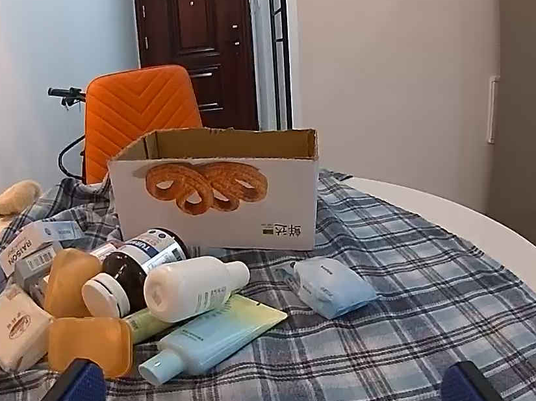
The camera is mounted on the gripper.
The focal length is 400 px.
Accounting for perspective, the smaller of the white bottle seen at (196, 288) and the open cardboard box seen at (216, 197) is the white bottle.
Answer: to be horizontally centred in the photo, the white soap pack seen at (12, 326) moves right.
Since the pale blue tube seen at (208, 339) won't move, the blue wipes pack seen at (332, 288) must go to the left in the image to meet it.
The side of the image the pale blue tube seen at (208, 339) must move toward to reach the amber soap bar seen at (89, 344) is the left.
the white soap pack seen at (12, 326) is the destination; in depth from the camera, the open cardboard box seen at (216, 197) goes closer
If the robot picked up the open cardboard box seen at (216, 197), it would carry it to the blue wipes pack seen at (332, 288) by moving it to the right in the frame.
